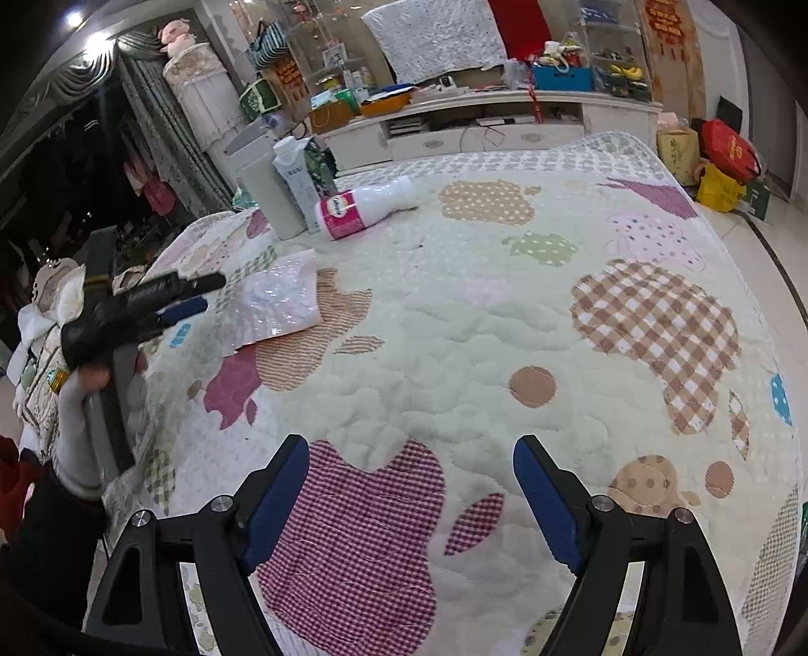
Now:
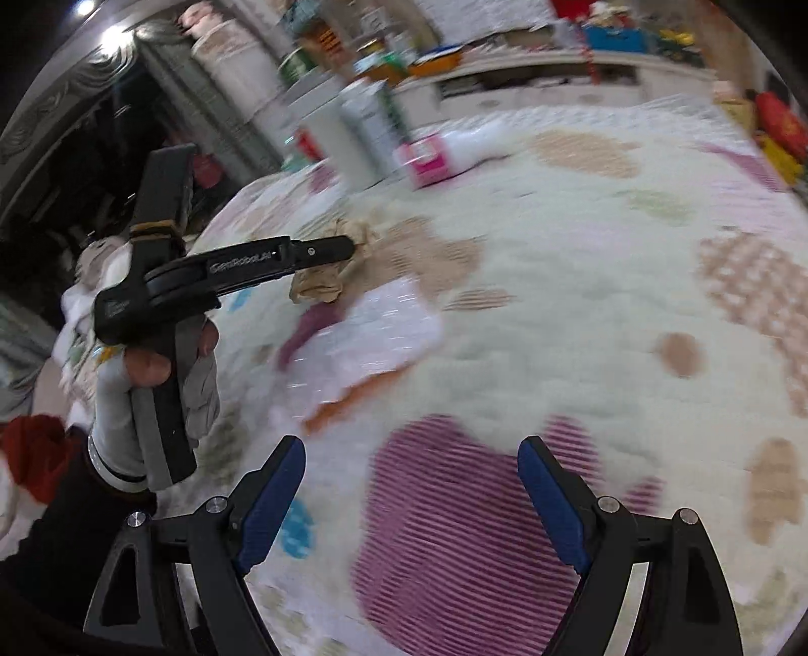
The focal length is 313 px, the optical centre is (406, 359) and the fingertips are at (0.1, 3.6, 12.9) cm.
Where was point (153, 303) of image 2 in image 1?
[99, 326]
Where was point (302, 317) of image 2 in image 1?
[227, 358]
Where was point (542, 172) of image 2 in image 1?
[444, 222]
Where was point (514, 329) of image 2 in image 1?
[382, 369]
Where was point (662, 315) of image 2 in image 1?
[521, 352]
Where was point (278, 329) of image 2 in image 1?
[207, 367]
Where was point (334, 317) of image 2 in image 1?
[250, 359]
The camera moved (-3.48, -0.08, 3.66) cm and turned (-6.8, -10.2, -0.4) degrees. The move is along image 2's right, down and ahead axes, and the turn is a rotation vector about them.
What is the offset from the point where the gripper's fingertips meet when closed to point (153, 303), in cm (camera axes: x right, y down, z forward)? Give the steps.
Same point in image 1: (99, 326)
Lens distortion: too large to triangulate
Depth ≈ 10.9 cm
Right of the camera ≈ -11.8 cm
Down from the camera ≈ -2.6 cm
Offset = (right, down, depth) − fingertips = (-11.8, -2.6, 10.9) − (0.1, 3.6, 12.9) = (-11.9, -6.2, -2.0) cm
Between the fingers? no
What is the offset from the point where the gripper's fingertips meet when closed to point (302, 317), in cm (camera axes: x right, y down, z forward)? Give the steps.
Same point in image 1: (227, 358)
Lens distortion: too large to triangulate
Depth ≈ 24.8 cm
Right of the camera ≈ -8.6 cm
Down from the camera ≈ -3.5 cm
Offset = (right, down, depth) − fingertips = (-8.6, -3.5, 24.8) − (0.1, 3.6, 12.9) = (-8.7, -7.1, 11.9) cm
Between the fingers? no
